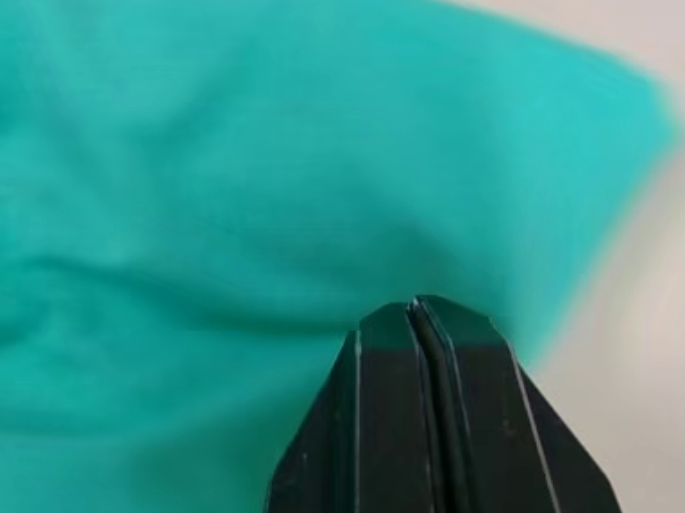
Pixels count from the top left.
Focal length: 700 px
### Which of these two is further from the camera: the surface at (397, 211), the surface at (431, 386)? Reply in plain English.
The surface at (397, 211).

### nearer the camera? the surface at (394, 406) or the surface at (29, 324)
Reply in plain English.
It looks like the surface at (394, 406) is nearer.

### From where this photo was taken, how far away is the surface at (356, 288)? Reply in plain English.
Its depth is about 97 mm.

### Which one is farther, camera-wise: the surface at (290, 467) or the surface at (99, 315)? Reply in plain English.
The surface at (99, 315) is more distant.

